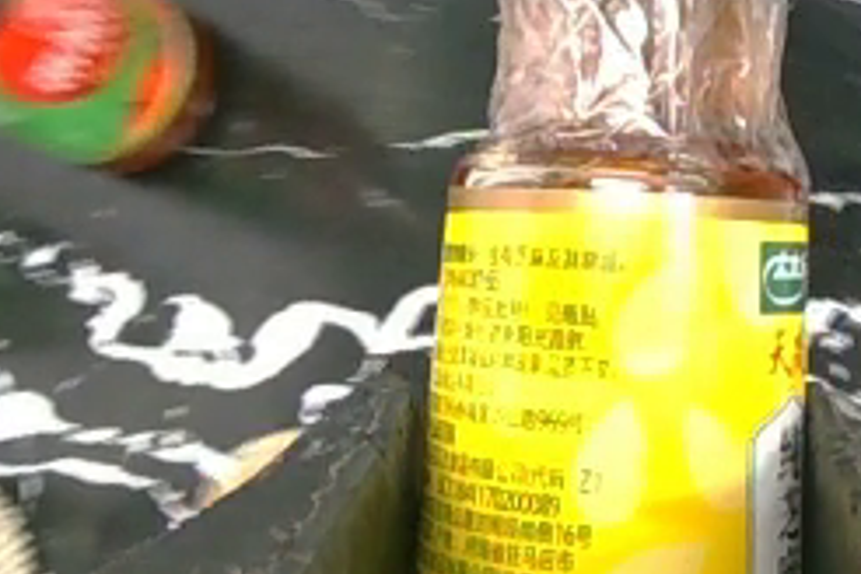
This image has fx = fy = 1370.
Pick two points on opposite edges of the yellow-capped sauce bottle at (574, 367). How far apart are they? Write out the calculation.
Real size ≈ 3.5 cm
Edge pixels: (434, 366), (801, 370)
Apparent size = √((801 − 434)² + (370 − 366)²) = 367 px
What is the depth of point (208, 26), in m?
0.39
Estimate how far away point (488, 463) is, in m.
0.12
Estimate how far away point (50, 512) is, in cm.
37.5
